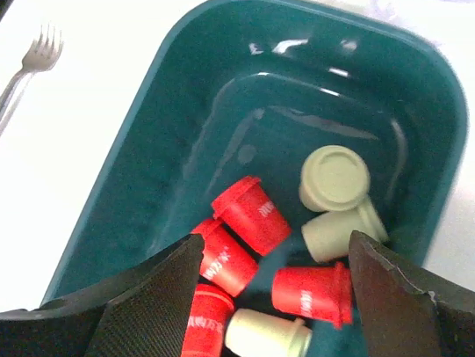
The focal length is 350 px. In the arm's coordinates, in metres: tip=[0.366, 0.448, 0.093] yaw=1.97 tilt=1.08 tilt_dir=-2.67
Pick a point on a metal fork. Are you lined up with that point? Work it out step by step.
Metal fork: pixel (41, 56)
Spot straight below the gripper: (283, 252)
Offset right in the image ≈ -0.188 m
Offset up in the image ≈ 0.152 m
Image right, in the arm's axes = (cos(yaw), sin(yaw)) = (cos(1.97), sin(1.97)) = (-0.389, 0.921)
Image up, in the arm's axes = (-sin(yaw), cos(yaw)) = (-0.921, -0.389)
Move = offset right * image right + offset up * image up = -0.188 * (-0.389, 0.921) + 0.152 * (-0.921, -0.389) = (-0.067, -0.232) m
Goal = tip + move = (0.366, 0.448) + (-0.067, -0.232) = (0.299, 0.216) m
Length of the move = sqrt((-0.067)^2 + (-0.232)^2) = 0.241 m
Lined up (within 0.02 m)? 0.241 >= 0.02, so no
